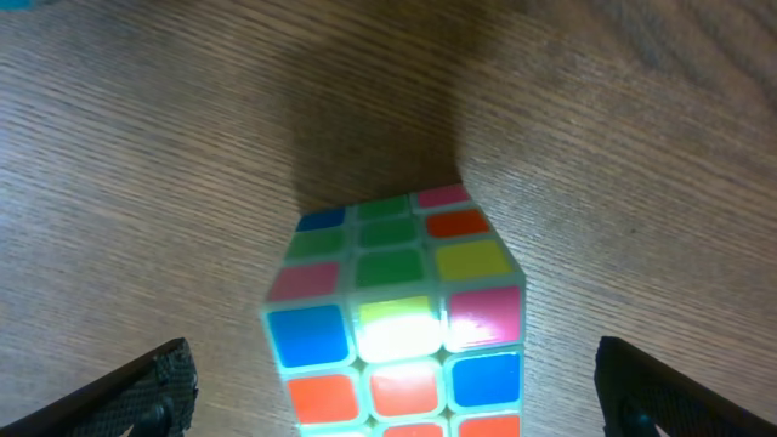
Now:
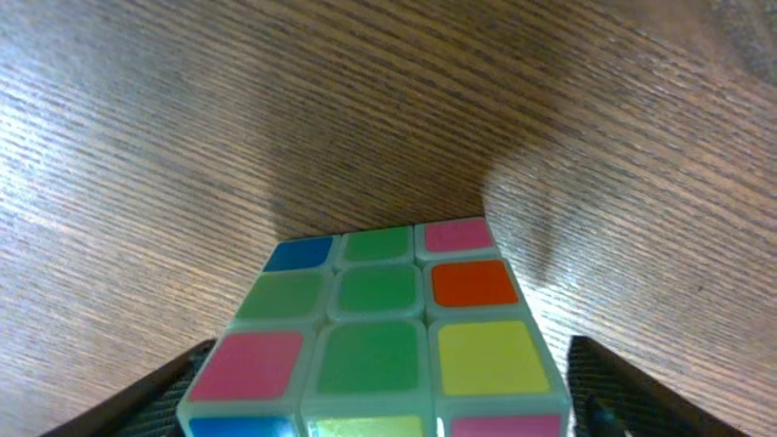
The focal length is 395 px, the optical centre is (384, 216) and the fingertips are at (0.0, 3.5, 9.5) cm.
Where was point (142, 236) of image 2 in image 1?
[187, 218]
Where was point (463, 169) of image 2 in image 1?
[443, 146]
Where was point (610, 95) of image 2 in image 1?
[547, 84]
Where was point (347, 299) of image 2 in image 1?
[366, 240]
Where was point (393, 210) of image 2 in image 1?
[392, 183]
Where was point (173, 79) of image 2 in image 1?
[214, 87]
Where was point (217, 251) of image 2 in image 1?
[250, 227]
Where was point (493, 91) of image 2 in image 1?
[462, 85]
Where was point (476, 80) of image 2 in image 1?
[449, 78]
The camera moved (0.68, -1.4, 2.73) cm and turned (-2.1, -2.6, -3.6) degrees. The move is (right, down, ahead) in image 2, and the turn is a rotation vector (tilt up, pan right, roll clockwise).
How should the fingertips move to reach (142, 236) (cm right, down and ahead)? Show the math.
In image 1: (187, 218)
Lens distortion: small
Corrected for the turn = (187, 218) rotated by (2.1, 2.6, 3.6) degrees = (209, 192)
Parallax in x = 209 - 142 = 67 px
Pixels from centre = 209 - 384 = -175 px
Depth = (focal length × move right - pixels from centre × move ahead) / parallax = (395 × 0.68 - (-175) × 2.73) / 67 = (268.6 - (-477.75)) / 67 = 746.35 / 67 = 11.1 cm
Right of the camera = (x - centre x) × depth / focal length = (142 - 384) × 11.1 / 395 = -6.8 cm
Down from the camera = (y - centre y) × depth / focal length = (236 - 216) × 11.1 / 395 = 0.6 cm
From the fingertips = (right, down, depth) - fingertips = (-6.8, 0.6, 11.1) - (0.0, 3.5, 9.5) = (-6.8, -2.9, 1.6) cm
Is that point where the fingertips would close? no
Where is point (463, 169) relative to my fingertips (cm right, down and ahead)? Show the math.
In image 1: (443, 146)
Lens distortion: small
Corrected for the turn = (443, 146) rotated by (2.1, 2.6, 3.6) degrees = (467, 135)
Parallax in y = 135 - 169 = -34 px
Pixels from centre = 135 - 216 = -81 px
Depth = (focal length × move down - pixels from centre × move ahead) / parallax = (395 × (-1.4) - (-81) × 2.73) / (-34) = (-553 - (-221.13)) / (-34) = -331.87 / (-34) = 9.8 cm
Right of the camera = (x - centre x) × depth / focal length = (463 - 384) × 9.8 / 395 = 2.0 cm
Down from the camera = (y - centre y) × depth / focal length = (169 - 216) × 9.8 / 395 = -1.2 cm
From the fingertips = (right, down, depth) - fingertips = (2.0, -1.2, 9.8) - (0.0, 3.5, 9.5) = (2.0, -4.7, 0.3) cm
Is that point where the fingertips would close? no
